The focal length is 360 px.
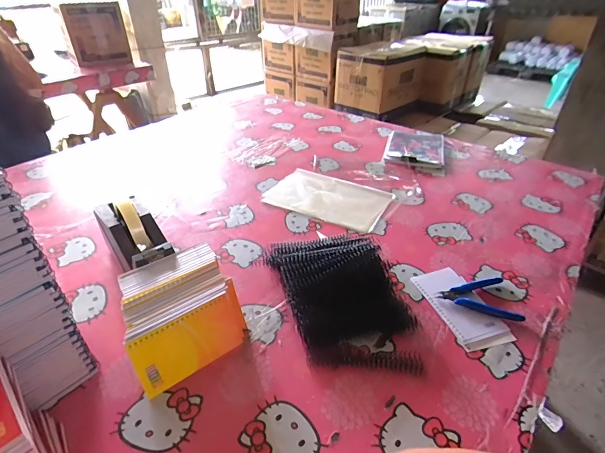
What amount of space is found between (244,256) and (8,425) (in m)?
0.41

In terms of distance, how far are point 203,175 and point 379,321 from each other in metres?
0.59

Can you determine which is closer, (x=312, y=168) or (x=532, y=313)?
(x=532, y=313)

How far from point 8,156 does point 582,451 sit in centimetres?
225.0

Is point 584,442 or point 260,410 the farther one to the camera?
point 584,442

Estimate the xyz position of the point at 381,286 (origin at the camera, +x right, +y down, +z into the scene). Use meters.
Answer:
(0.118, 0.090, 0.535)

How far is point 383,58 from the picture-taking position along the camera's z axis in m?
1.87

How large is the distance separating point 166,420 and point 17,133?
145.3 cm

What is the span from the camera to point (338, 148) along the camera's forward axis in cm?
105.1

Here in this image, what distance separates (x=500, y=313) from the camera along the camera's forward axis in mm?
533

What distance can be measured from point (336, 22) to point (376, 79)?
0.50m

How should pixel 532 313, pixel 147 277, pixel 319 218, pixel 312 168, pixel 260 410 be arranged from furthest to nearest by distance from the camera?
1. pixel 312 168
2. pixel 319 218
3. pixel 532 313
4. pixel 147 277
5. pixel 260 410

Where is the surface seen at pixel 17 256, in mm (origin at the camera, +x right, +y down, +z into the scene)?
(-275, 29, 347)

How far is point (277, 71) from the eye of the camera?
247.5 cm

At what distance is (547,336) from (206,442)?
1.567ft

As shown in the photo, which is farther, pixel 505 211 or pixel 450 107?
pixel 450 107

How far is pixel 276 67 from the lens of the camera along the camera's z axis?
2478 mm

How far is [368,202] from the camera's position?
77.4cm

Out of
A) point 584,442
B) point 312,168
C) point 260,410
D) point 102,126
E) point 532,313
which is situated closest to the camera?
point 260,410

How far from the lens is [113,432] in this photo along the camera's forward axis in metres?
0.40

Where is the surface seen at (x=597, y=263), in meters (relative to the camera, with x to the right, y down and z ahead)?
(1.338, 0.170, 1.626)

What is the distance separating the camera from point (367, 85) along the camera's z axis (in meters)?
2.00

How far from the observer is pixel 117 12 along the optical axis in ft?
6.22
